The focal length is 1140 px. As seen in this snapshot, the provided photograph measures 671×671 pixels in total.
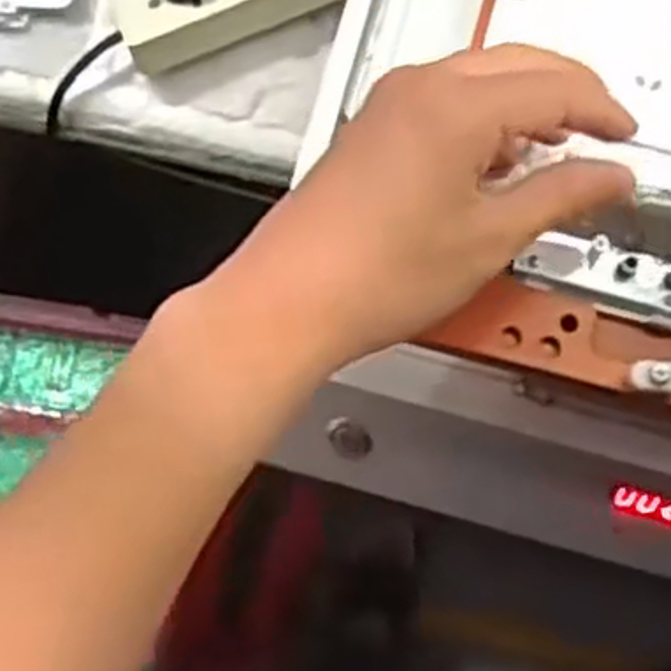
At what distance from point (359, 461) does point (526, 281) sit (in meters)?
0.126

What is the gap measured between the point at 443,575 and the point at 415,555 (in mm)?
42

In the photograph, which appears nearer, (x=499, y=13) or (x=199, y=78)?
(x=499, y=13)

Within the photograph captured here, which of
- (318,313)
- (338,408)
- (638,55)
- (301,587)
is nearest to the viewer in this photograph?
(318,313)

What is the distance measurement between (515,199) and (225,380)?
4.60 inches

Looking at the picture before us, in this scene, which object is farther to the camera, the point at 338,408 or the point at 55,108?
the point at 55,108

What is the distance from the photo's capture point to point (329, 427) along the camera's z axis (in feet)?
1.694

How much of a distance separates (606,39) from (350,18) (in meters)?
0.133

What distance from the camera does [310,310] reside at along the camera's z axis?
349mm

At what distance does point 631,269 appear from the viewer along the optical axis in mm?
438

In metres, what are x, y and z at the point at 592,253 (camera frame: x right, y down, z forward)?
(0.099, -0.031, 0.438)

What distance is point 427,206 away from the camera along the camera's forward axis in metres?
0.359

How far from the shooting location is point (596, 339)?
17.09 inches

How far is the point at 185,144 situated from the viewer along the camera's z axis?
696 millimetres

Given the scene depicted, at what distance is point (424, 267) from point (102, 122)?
388 mm

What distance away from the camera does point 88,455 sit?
33.2 cm

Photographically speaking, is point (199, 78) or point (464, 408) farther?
point (199, 78)

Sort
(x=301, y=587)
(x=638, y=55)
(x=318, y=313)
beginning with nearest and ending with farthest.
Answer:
(x=318, y=313) < (x=638, y=55) < (x=301, y=587)

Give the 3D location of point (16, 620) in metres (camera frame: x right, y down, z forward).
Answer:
(-0.088, 0.079, 0.317)

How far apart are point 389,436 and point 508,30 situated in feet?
0.604

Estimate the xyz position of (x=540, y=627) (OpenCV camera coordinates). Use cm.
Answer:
(24.2, 34.6, 135.3)

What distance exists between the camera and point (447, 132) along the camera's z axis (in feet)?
1.178

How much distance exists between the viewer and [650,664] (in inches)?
51.77
